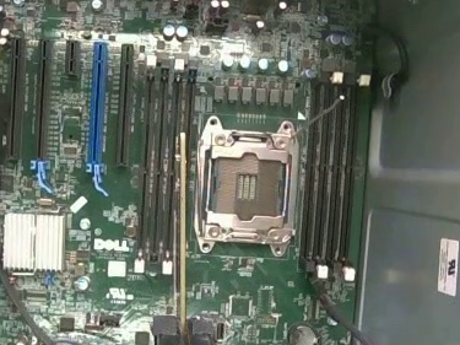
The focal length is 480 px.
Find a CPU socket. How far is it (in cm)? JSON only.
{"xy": [245, 166], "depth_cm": 36.6}
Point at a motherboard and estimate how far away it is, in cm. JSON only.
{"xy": [238, 91], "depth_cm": 36.4}
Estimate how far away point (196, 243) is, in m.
0.371
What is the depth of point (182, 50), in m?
0.365
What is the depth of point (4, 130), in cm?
36.2
